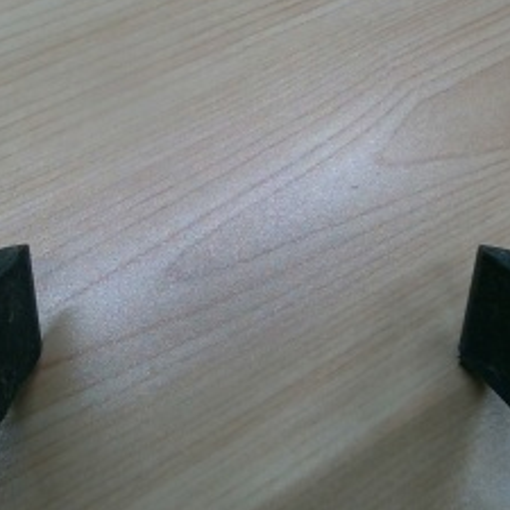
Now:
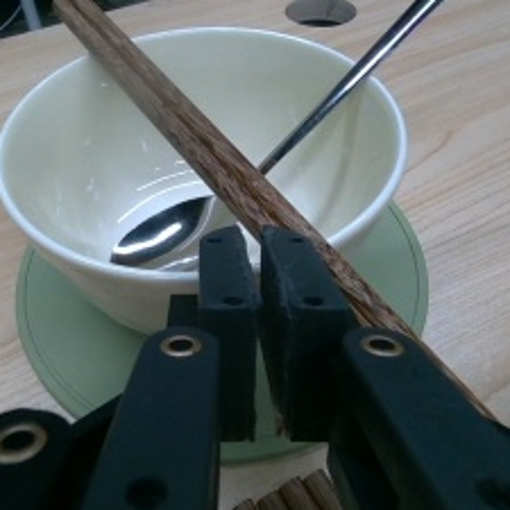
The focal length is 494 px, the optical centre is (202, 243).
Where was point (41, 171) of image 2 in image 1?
out of view
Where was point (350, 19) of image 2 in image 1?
out of view
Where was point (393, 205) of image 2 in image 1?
out of view
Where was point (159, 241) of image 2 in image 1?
out of view
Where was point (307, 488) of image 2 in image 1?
out of view
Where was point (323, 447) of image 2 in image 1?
out of view
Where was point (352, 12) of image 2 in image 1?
out of view
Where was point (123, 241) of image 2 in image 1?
out of view
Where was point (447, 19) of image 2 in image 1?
out of view
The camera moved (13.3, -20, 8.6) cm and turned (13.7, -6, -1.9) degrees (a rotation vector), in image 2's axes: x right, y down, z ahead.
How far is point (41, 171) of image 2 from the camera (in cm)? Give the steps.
In image 1: out of view, so can't triangulate
Depth by eye ≈ 16.5 cm
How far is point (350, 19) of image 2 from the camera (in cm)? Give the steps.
In image 1: out of view, so can't triangulate
Depth by eye ≈ 34.8 cm
